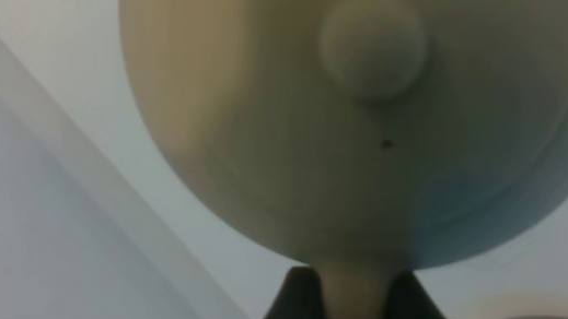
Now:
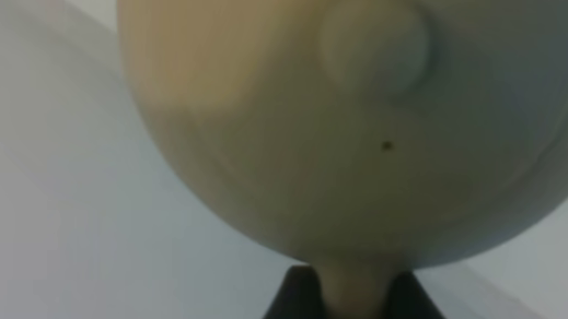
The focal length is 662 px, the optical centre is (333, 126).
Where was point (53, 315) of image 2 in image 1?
out of view
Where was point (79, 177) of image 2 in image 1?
out of view
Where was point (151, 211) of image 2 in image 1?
out of view
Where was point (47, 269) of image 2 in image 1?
out of view
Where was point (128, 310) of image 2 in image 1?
out of view
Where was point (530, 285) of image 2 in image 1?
out of view
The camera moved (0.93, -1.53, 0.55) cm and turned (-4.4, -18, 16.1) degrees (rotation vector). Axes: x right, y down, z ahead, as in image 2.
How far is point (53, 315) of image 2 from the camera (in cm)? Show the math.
Match in image 1: out of view, so can't triangulate
Depth ~ 34.5 cm
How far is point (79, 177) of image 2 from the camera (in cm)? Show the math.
Match in image 1: out of view, so can't triangulate
Depth ~ 36.8 cm
